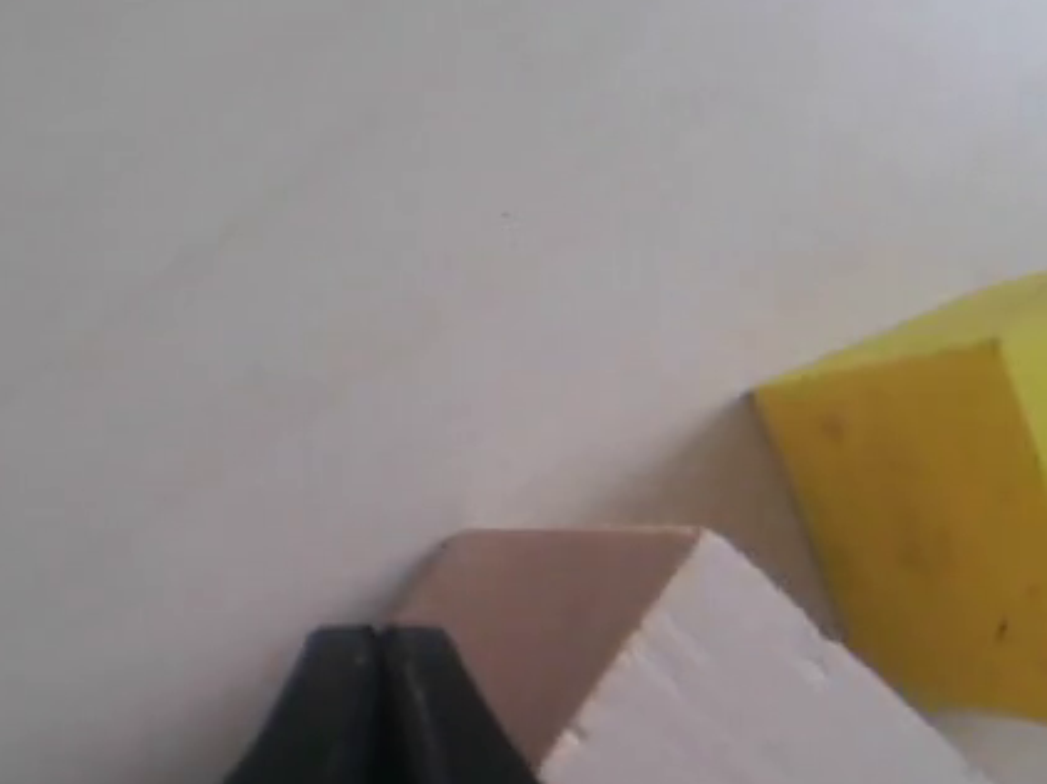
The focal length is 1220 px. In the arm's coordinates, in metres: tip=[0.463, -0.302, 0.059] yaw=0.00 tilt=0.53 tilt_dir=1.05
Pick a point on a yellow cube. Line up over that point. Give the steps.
Yellow cube: at (981, 460)
Where the gripper would land: (247, 635)
Gap right in the picture ≈ 0.100 m
Gap up in the picture ≈ 0.028 m
Picture right, in the arm's axes = (cos(yaw), sin(yaw)) = (cos(0.00), sin(0.00)) = (1.000, 0.000)
Picture up, in the arm's axes = (-sin(yaw), cos(yaw)) = (0.000, 1.000)
Move = gap right * picture right + gap up * picture up = 0.100 * (1.000, 0.000) + 0.028 * (0.000, 1.000) = (0.100, 0.028) m
New position = tip + move = (0.463, -0.302) + (0.100, 0.028) = (0.563, -0.274) m
Length of the move = sqrt(0.100^2 + 0.028^2) = 0.104 m
Lined up to begin with (within 0.02 m)? 0.104 >= 0.02, so no
